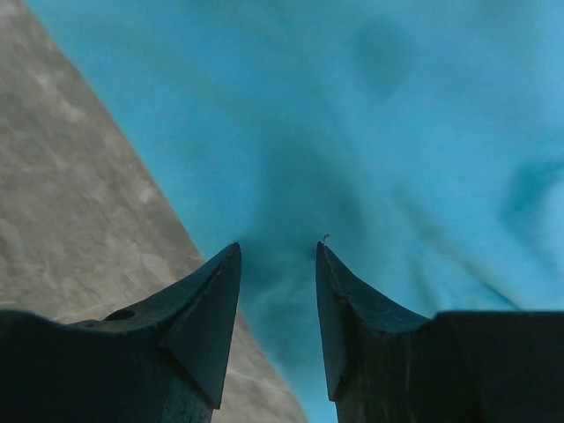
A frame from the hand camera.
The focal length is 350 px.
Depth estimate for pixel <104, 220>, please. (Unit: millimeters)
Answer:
159
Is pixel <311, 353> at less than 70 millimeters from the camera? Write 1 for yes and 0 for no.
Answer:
0
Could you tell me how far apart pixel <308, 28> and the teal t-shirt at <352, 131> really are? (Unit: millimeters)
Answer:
42
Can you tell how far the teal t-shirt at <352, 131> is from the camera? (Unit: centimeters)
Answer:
14
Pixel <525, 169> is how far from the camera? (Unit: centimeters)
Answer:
13
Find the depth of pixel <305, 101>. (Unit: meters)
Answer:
0.14
